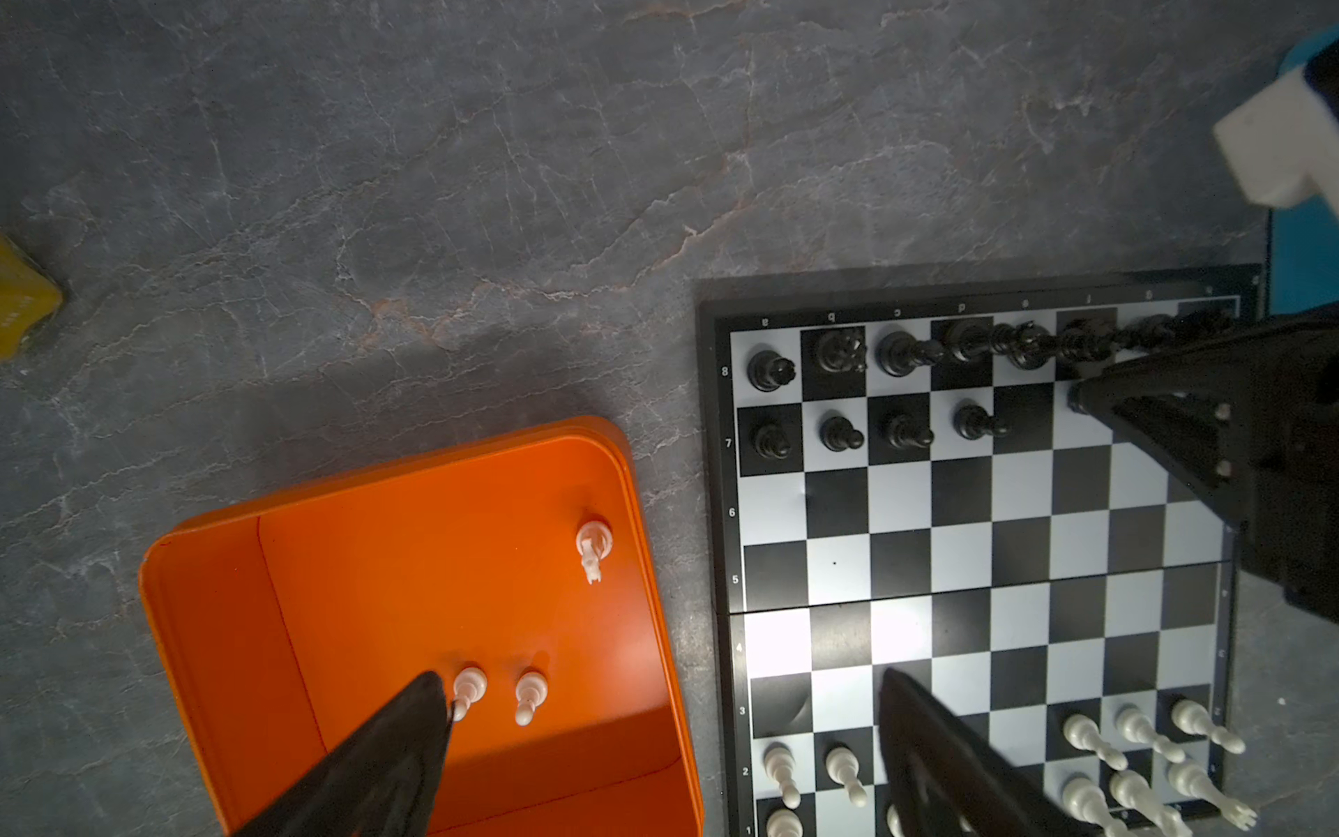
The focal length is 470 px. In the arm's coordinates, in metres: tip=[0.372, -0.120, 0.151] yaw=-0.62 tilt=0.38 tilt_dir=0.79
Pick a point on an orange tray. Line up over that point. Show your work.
Orange tray: at (402, 568)
Spot straight below the gripper: (644, 542)
Gap right in the image ≈ -0.118 m
Gap up in the image ≈ -0.027 m
Image right, in the arm's axes = (cos(yaw), sin(yaw)) = (cos(-0.62), sin(-0.62)) = (0.814, -0.581)
Image up, in the arm's axes = (-sin(yaw), cos(yaw)) = (0.581, 0.814)
Move = gap right × image right + gap up × image up = -0.118 × (0.814, -0.581) + (-0.027) × (0.581, 0.814) = (-0.112, 0.047) m
Goal = tip + move = (0.372, -0.120) + (-0.112, 0.047) = (0.260, -0.073) m
Distance to move = √((-0.112)² + 0.047²) = 0.121 m
Lined up to begin with (within 0.02 m)? 0.121 ≥ 0.02, so no
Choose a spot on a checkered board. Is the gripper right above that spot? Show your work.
Checkered board: at (1015, 565)
Spot straight below the gripper: (644, 542)
Gap right in the image ≈ 0.190 m
Gap up in the image ≈ -0.027 m
Image right, in the arm's axes = (cos(yaw), sin(yaw)) = (cos(-0.62), sin(-0.62)) = (0.814, -0.581)
Image up, in the arm's axes = (-sin(yaw), cos(yaw)) = (0.581, 0.814)
Move = gap right × image right + gap up × image up = 0.190 × (0.814, -0.581) + (-0.027) × (0.581, 0.814) = (0.139, -0.132) m
Goal = tip + move = (0.372, -0.120) + (0.139, -0.132) = (0.511, -0.252) m
Distance to move = √(0.139² + (-0.132)²) = 0.192 m
Lined up (within 0.02 m)? 0.192 ≥ 0.02, so no
